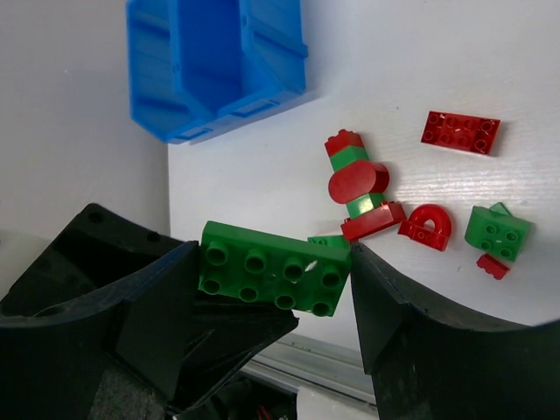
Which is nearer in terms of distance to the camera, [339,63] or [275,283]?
[275,283]

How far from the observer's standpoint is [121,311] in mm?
79

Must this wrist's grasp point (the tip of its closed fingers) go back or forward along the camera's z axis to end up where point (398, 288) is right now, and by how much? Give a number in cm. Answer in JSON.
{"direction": "back", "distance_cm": 5.6}

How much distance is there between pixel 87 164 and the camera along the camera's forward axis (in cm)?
65.1

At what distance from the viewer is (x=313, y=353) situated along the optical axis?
463 millimetres

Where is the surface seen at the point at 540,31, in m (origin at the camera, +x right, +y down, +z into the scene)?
(0.214, -0.149, 0.288)

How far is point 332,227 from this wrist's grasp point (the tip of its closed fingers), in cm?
29.1

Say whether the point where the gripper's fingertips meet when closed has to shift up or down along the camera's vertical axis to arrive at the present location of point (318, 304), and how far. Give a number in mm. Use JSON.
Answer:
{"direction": "down", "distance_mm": 23}

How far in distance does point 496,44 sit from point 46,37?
0.71m

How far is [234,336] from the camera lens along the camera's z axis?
16.0 cm

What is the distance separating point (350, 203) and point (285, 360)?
0.879 feet

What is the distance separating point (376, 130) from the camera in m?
0.39

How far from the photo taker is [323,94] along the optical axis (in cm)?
44.1

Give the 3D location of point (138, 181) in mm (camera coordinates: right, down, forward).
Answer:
(-313, -55, 718)

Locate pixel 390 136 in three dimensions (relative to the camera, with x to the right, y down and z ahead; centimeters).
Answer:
(11.4, -7.9, 37.9)

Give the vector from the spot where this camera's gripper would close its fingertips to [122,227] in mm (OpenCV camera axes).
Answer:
(-85, -8, 39)

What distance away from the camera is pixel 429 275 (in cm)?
35.3

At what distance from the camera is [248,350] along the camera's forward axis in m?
0.17

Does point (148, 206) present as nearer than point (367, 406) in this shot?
No

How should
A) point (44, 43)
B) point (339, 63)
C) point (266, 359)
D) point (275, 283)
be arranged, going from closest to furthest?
point (275, 283) < point (339, 63) < point (266, 359) < point (44, 43)

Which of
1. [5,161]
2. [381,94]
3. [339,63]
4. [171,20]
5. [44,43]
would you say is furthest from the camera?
[44,43]

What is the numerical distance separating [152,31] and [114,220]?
21.18 inches

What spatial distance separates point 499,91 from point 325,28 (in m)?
0.23

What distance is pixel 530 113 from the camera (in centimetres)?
29.2

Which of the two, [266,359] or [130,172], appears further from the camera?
[130,172]

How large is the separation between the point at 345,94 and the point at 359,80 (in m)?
0.02

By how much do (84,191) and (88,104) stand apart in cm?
16.8
